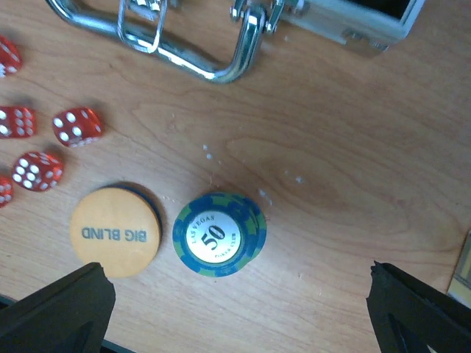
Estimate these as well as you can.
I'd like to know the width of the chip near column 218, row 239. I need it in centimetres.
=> It's about 4.7 cm across.
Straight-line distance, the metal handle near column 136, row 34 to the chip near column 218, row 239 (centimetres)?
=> Around 10.1 cm, point to point.
